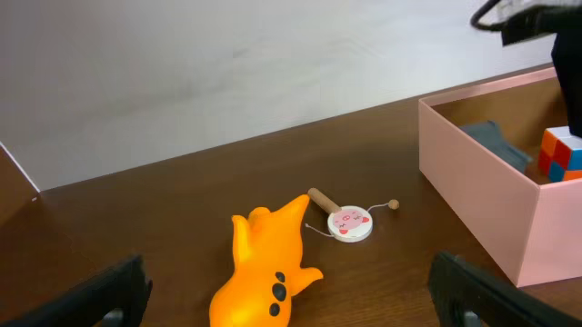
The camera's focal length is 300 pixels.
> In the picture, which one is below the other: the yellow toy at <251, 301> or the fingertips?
the yellow toy at <251, 301>
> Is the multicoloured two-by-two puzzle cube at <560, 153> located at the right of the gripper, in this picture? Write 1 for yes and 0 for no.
1
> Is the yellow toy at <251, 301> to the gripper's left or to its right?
left
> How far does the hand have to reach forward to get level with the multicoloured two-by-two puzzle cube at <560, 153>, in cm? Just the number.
20.8
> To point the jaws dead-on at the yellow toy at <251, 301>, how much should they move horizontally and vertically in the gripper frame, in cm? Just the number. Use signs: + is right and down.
-2.9, 11.3
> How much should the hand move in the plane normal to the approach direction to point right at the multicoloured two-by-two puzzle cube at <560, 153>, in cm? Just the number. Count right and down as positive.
28.0, 5.2
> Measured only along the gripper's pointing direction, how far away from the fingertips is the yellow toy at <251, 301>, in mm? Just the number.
79
